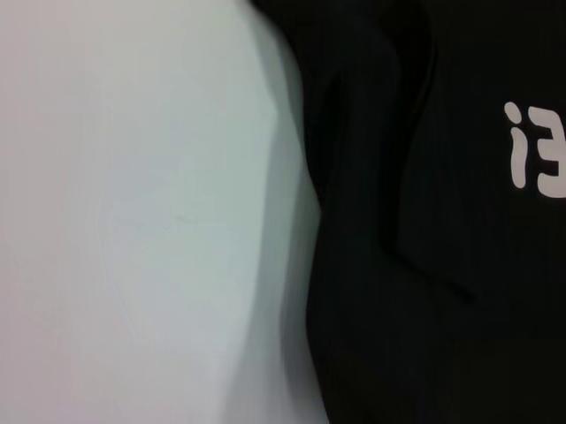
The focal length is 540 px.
camera range to point <71, 250> = 17.1 cm
camera range to point <133, 282> = 17.8 cm
depth separation point <60, 374> to point <506, 149> = 11.9 cm
depth order point <356, 405> vs point <379, 47> - farther = point <379, 47>
dist point <356, 405> to point <379, 47> = 14.8 cm
